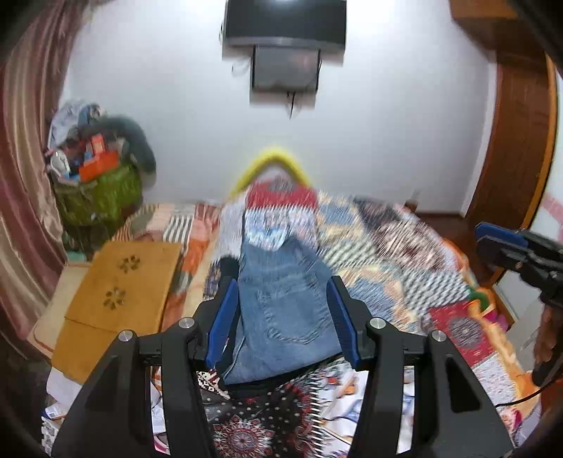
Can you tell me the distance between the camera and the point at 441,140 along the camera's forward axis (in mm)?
1396

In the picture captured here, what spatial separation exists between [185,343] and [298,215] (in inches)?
23.60

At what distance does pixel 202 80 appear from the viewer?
1044 mm

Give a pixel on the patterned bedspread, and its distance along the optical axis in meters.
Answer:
[404,267], 0.486 meters

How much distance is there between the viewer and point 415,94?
1.174m

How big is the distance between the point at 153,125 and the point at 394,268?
153.3 cm

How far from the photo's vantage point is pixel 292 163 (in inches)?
55.54

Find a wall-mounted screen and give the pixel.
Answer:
[285,21]

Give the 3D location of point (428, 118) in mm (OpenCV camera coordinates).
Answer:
(1182, -871, 1285)

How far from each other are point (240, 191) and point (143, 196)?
77.9 centimetres

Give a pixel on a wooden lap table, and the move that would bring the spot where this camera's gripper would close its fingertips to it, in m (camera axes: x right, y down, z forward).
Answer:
(119,296), offset (-0.436, 0.151, 0.306)

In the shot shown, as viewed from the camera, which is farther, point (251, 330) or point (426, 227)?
point (426, 227)

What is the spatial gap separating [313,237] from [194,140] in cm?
110.8

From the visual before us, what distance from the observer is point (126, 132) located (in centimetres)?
97.6

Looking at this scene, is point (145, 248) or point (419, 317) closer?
point (419, 317)

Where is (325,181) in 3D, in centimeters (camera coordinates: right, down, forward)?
(32.1, -33.1, 154.7)

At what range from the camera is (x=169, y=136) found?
120.8cm

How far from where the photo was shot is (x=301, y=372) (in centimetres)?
30.6

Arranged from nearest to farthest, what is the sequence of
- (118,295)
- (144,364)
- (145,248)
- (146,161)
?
(144,364)
(118,295)
(145,248)
(146,161)

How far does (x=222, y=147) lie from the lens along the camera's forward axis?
51.87 inches
